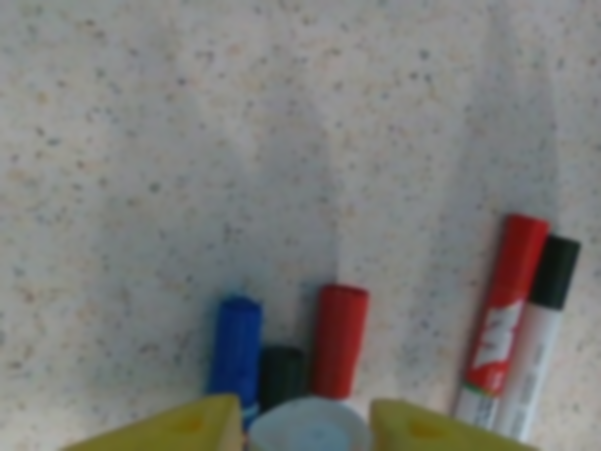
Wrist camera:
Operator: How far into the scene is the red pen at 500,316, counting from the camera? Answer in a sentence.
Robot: The red pen at 500,316 is at a depth of 0.232 m.
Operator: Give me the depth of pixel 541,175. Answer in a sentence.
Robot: The camera sees pixel 541,175 at a depth of 0.246 m.
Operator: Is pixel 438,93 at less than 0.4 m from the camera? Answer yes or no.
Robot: yes
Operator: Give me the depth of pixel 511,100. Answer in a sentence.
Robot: As far as I can tell, pixel 511,100 is 0.232 m from the camera.
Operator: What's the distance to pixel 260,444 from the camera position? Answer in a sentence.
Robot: The range from the camera to pixel 260,444 is 0.089 m.
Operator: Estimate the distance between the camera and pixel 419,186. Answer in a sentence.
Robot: Pixel 419,186 is at a depth of 0.219 m.
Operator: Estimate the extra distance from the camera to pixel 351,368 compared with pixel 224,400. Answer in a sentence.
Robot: The additional distance from the camera to pixel 351,368, beyond pixel 224,400, is 0.116 m.
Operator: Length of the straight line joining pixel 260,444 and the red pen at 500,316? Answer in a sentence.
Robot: distance from pixel 260,444 to the red pen at 500,316 is roughly 0.169 m
